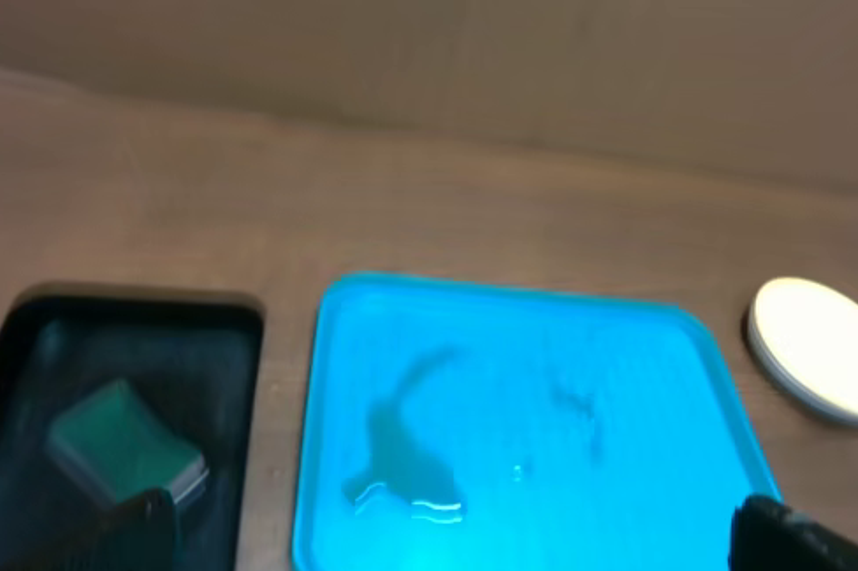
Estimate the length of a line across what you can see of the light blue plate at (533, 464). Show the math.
True span ≈ 41.2 cm
Edges: (304, 439), (773, 486)
Span in pixels = √((773 − 304)² + (486 − 439)²) = 471 px
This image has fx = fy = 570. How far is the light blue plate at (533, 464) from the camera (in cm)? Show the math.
Depth = focal length × true span ÷ span in pixels = 570 × 41.2 ÷ 471 = 49.9 cm
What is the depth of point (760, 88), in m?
0.77
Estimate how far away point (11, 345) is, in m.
0.42
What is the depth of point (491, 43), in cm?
67.3
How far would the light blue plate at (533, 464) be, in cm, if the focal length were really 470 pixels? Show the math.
Depth = focal length × true span ÷ span in pixels = 470 × 41.2 ÷ 471 = 41.1 cm
